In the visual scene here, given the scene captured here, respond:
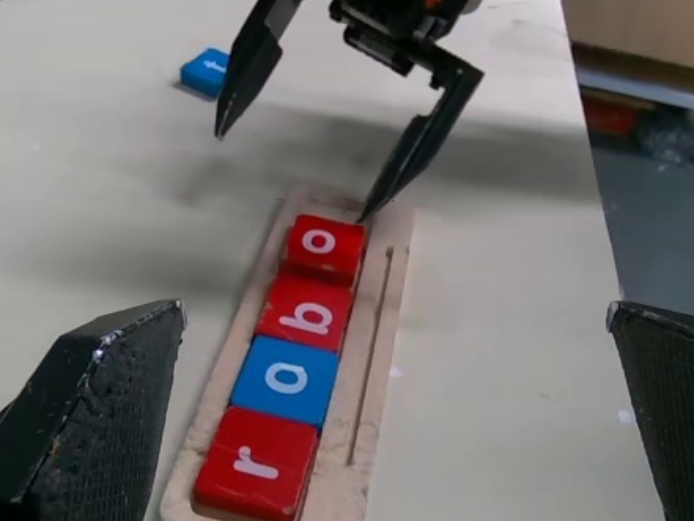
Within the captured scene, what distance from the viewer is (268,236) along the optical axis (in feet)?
0.922

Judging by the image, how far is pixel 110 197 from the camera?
28.7cm

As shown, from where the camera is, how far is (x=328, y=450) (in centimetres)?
20.6

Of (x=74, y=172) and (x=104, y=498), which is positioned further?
(x=74, y=172)

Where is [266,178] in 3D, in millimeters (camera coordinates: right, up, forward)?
(-40, 41, 310)

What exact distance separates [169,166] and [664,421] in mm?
268

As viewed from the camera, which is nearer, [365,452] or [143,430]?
[143,430]

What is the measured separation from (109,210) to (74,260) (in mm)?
34

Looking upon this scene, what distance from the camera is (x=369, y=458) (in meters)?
0.207

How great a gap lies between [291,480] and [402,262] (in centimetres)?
11.6

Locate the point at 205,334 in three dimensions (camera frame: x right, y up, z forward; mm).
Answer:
(-54, -28, 237)

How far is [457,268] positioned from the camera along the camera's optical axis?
0.928 feet

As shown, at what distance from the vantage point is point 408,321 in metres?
0.255

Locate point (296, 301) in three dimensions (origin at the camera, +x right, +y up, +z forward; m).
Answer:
(-0.020, -0.016, 0.247)

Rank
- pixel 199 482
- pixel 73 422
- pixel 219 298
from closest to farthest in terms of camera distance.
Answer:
pixel 73 422 → pixel 199 482 → pixel 219 298

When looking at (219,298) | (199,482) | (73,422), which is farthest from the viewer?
(219,298)

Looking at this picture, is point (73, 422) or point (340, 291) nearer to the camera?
point (73, 422)

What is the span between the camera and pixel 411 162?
260 mm

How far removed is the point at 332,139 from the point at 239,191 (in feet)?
0.223

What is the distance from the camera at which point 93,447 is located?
0.068 metres

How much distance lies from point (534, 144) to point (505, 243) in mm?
101

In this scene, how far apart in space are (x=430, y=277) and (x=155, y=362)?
198 mm

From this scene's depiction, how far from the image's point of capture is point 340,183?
315 mm
